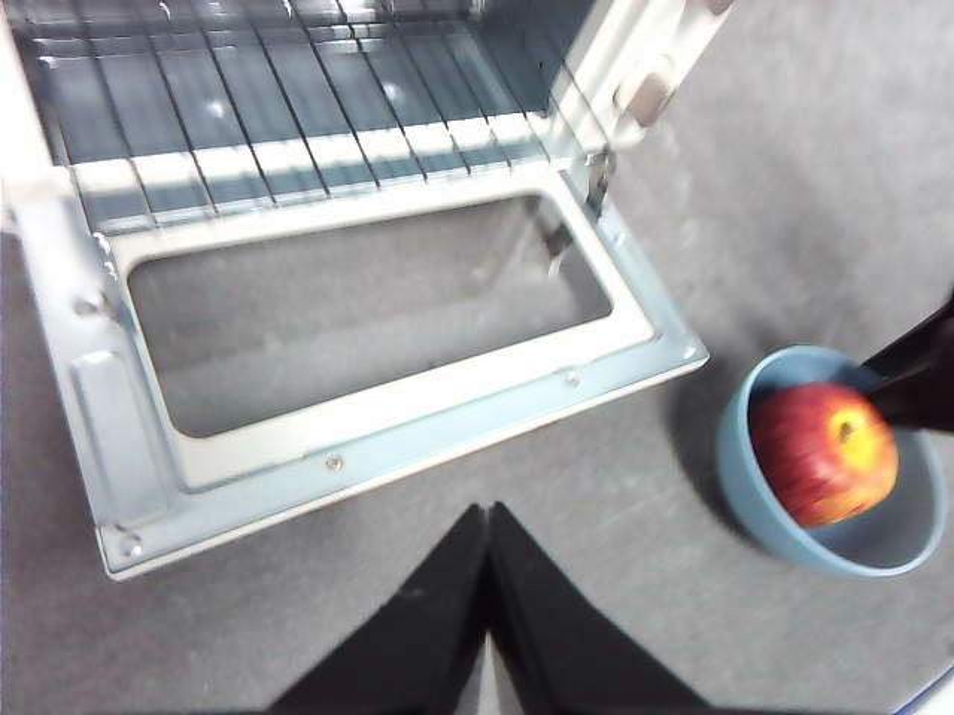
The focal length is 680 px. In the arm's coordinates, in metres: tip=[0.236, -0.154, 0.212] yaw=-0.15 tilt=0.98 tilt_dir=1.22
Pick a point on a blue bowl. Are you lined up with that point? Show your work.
Blue bowl: pixel (883, 542)
Spot straight below the gripper: (356, 689)
Error right in the image ≈ 0.258 m
Error up in the image ≈ 0.072 m
Image right, in the arm's axes = (cos(yaw), sin(yaw)) = (cos(-0.15), sin(-0.15)) = (0.989, -0.149)
Image up, in the arm's axes = (-sin(yaw), cos(yaw)) = (0.149, 0.989)
Move = error right × image right + error up × image up = 0.258 × (0.989, -0.149) + 0.072 × (0.149, 0.989) = (0.266, 0.033) m
Target = tip + move = (0.236, -0.154) + (0.266, 0.033) = (0.502, -0.121) m
Distance to move = √(0.266² + 0.033²) = 0.268 m
Lined up (within 0.02 m)? 0.268 ≥ 0.02, so no
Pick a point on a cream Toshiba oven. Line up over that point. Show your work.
Cream Toshiba oven: pixel (330, 249)
Spot straight below the gripper: (356, 689)
Error right in the image ≈ -0.040 m
Error up in the image ≈ 0.217 m
Image right, in the arm's axes = (cos(yaw), sin(yaw)) = (cos(-0.15), sin(-0.15)) = (0.989, -0.149)
Image up, in the arm's axes = (-sin(yaw), cos(yaw)) = (0.149, 0.989)
Move = error right × image right + error up × image up = -0.040 × (0.989, -0.149) + 0.217 × (0.149, 0.989) = (-0.007, 0.221) m
Target = tip + move = (0.236, -0.154) + (-0.007, 0.221) = (0.229, 0.067) m
Distance to move = √((-0.007)² + 0.221²) = 0.221 m
Lined up before moving (within 0.02 m)? 0.221 ≥ 0.02, so no
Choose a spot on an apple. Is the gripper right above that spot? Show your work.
Apple: pixel (823, 443)
Spot straight below the gripper: (356, 689)
Error right in the image ≈ 0.212 m
Error up in the image ≈ 0.110 m
Image right, in the arm's axes = (cos(yaw), sin(yaw)) = (cos(-0.15), sin(-0.15)) = (0.989, -0.149)
Image up, in the arm's axes = (-sin(yaw), cos(yaw)) = (0.149, 0.989)
Move = error right × image right + error up × image up = 0.212 × (0.989, -0.149) + 0.110 × (0.149, 0.989) = (0.226, 0.077) m
Target = tip + move = (0.236, -0.154) + (0.226, 0.077) = (0.462, -0.077) m
Distance to move = √(0.226² + 0.077²) = 0.239 m
Lined up (within 0.02 m)? 0.239 ≥ 0.02, so no
